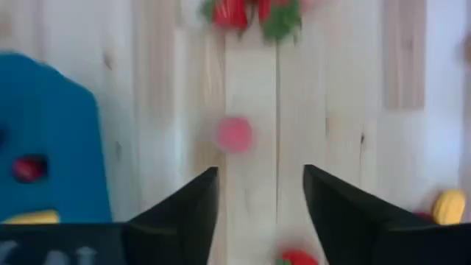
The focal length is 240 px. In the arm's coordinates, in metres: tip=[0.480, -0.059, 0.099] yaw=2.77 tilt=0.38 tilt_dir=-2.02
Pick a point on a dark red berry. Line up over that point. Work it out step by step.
Dark red berry: at (27, 168)
Where the gripper would land: (246, 160)
Offset right in the picture ≈ -0.179 m
Offset up in the picture ≈ -0.006 m
Picture right, in the arm's axes = (cos(yaw), sin(yaw)) = (cos(2.77), sin(2.77)) = (-0.932, 0.363)
Picture up, in the arm's axes = (-sin(yaw), cos(yaw)) = (-0.363, -0.932)
Move = offset right × picture right + offset up × picture up = -0.179 × (-0.932, 0.363) + (-0.006) × (-0.363, -0.932) = (0.169, -0.059) m
Target = tip + move = (0.480, -0.059) + (0.169, -0.059) = (0.649, -0.118) m
Length of the move = √(0.169² + (-0.059)²) = 0.179 m
Already lined up (within 0.02 m)? 0.179 ≥ 0.02, so no
